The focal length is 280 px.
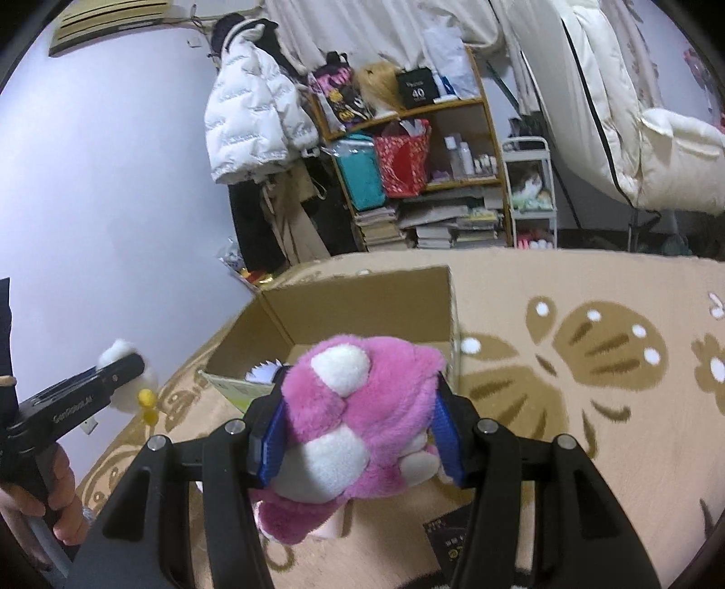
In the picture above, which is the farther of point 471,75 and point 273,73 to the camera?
point 273,73

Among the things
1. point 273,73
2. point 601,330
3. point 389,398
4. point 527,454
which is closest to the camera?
point 527,454

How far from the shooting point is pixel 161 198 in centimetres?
98.7

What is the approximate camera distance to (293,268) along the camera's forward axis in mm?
773

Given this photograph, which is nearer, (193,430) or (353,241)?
(193,430)

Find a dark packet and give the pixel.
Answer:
(448, 538)

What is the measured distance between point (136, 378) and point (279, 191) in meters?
1.136

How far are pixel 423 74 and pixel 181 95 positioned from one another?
3.977 ft

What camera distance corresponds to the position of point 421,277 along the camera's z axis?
0.281m

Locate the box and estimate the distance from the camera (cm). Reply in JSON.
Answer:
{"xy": [362, 308], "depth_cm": 32.9}

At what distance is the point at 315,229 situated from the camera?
125.1 cm

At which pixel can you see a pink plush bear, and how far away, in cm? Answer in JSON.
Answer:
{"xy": [358, 417], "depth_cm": 8.9}

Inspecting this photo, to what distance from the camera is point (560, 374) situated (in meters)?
0.239

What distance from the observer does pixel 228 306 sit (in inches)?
52.81

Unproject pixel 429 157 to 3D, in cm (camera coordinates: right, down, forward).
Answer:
(29.4, -61.7, 106.5)

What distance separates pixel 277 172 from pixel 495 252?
0.996m

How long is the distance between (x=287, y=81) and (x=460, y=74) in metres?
0.688

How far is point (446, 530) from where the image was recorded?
0.491 feet

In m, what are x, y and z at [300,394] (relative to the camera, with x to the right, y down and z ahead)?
(-0.020, 0.031, 0.087)

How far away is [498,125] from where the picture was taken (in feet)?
3.171
